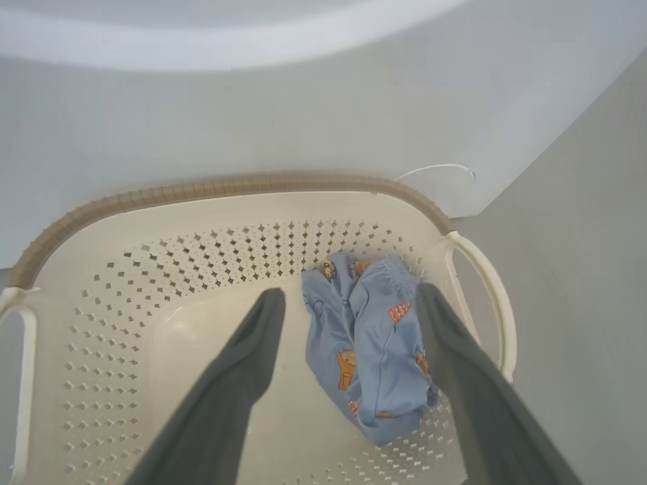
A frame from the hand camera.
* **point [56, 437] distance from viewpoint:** 8.3 inches.
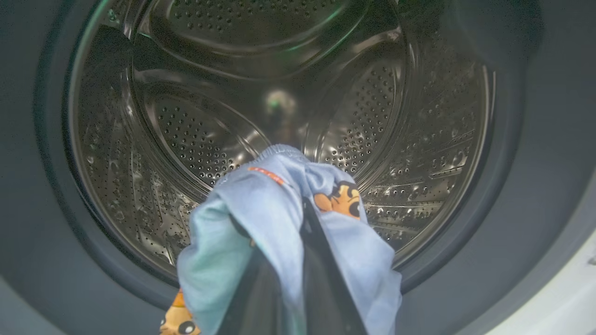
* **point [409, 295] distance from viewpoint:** 7.4 inches.
